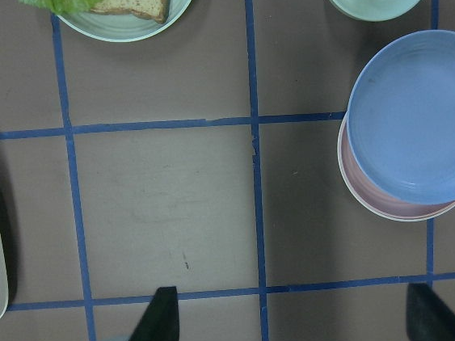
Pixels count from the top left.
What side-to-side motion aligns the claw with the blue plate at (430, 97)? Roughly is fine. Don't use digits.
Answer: right: twenty-one centimetres
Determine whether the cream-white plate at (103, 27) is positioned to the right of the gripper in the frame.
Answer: no
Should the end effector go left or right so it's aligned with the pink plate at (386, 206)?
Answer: right
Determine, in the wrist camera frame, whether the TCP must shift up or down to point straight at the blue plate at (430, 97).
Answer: up
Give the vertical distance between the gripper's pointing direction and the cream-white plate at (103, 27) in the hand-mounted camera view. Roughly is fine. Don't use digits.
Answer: up: eighteen centimetres
